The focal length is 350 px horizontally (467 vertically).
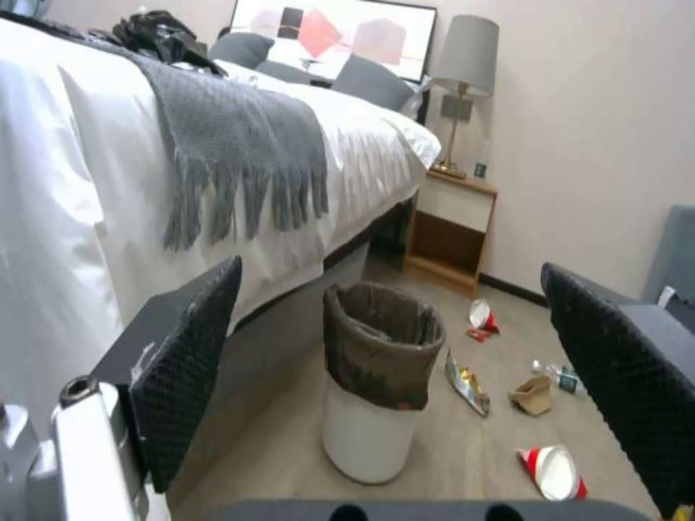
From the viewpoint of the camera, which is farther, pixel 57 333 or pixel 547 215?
pixel 547 215

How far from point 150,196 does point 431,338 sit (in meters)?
0.572

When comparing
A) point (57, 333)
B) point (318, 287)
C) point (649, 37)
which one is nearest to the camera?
point (57, 333)

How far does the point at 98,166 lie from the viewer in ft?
1.151

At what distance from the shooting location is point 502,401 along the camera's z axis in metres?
1.091

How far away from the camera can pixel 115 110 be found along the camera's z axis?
0.370 meters

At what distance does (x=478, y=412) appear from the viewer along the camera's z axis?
1018 millimetres

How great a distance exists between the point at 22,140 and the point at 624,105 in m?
2.205

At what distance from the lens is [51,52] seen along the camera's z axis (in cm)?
34.1

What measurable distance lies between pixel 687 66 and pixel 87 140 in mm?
2288

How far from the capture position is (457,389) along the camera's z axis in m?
1.081

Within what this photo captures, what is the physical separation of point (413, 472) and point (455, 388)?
0.372 metres

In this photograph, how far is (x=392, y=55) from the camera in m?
1.957

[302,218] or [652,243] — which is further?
[652,243]

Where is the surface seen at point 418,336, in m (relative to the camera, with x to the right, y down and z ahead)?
(0.167, 0.130, 0.812)

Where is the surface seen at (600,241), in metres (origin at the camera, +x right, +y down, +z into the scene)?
(1.325, -0.080, 1.803)

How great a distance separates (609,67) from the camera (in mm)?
1687
